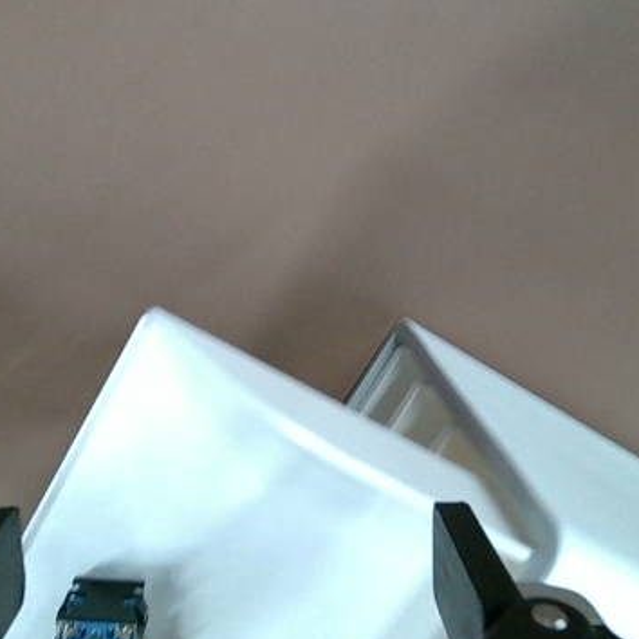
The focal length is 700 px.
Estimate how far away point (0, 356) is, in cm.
51.8
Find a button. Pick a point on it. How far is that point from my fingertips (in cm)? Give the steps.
Where the fingertips would meet: pixel (227, 515), depth ≈ 16.4 cm
Button: pixel (100, 627), depth ≈ 29.0 cm
Forward = object depth − fingertip depth = 29.0 − 16.4 = 12.6 cm
Right of the fingertips ≈ -6.2 cm
Down from the fingertips ≈ 9.3 cm
Distance = √(forward² + right² + down²) = √(12.6² + (-6.2)² + 9.3²) = 16.8 cm
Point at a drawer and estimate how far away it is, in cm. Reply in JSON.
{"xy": [233, 459], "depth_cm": 30.7}
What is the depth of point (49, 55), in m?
0.472
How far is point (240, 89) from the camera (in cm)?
47.9
